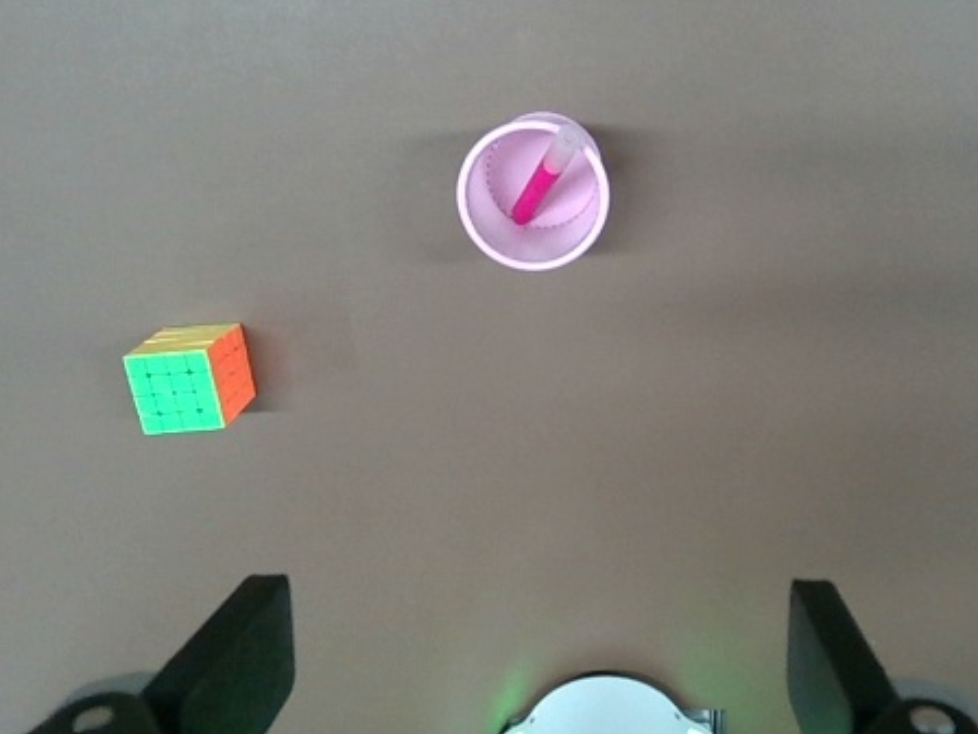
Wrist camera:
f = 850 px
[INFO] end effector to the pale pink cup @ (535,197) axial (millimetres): 414
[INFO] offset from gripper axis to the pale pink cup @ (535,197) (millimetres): left 29 and up 103
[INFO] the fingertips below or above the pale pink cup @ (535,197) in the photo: below
